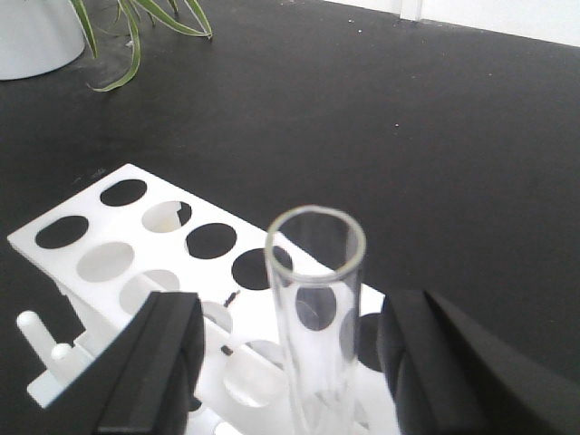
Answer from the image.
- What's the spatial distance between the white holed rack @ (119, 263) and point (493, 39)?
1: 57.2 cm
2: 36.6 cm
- 1
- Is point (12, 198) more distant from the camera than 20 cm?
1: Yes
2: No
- 1
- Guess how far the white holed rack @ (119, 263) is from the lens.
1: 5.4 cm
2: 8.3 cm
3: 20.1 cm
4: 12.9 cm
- 3
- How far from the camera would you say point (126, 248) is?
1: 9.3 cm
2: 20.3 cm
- 2
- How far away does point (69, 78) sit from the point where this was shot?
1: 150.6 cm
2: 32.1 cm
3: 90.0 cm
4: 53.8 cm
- 4
